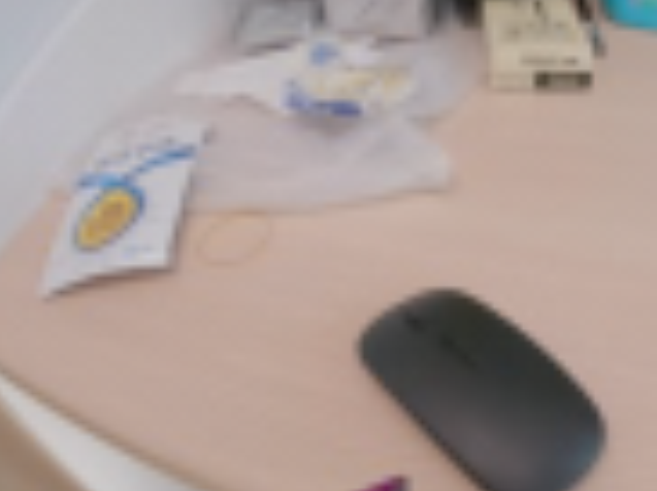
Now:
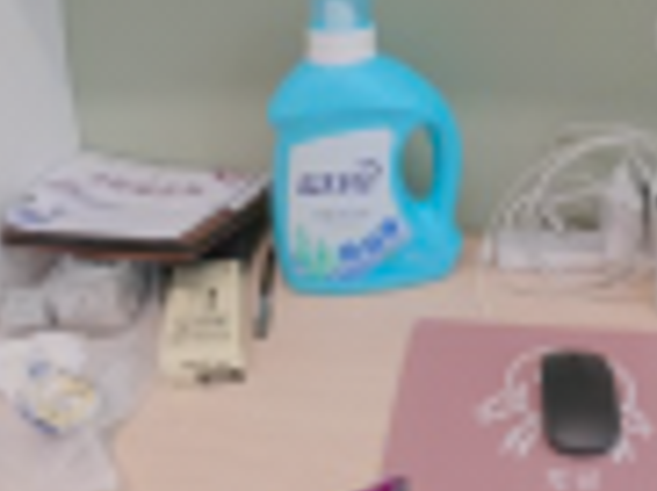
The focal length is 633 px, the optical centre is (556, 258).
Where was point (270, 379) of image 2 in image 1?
[618, 91]
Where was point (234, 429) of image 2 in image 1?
[590, 129]
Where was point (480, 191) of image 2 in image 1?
out of view
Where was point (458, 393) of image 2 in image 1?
out of view
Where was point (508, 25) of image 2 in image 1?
out of view
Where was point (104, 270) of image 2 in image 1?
out of view
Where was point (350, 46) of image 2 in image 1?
out of view
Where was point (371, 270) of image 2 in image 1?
out of view
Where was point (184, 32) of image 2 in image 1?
out of view
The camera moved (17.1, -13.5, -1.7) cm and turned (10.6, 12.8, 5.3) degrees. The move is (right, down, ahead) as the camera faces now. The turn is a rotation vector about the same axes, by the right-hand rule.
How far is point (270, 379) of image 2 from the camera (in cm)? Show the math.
Same point in image 1: (618, 91)
Lens distortion: too large to triangulate
Depth ≈ 47.4 cm
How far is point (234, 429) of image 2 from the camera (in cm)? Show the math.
Same point in image 1: (590, 129)
Lens distortion: too large to triangulate
Depth ≈ 42.4 cm
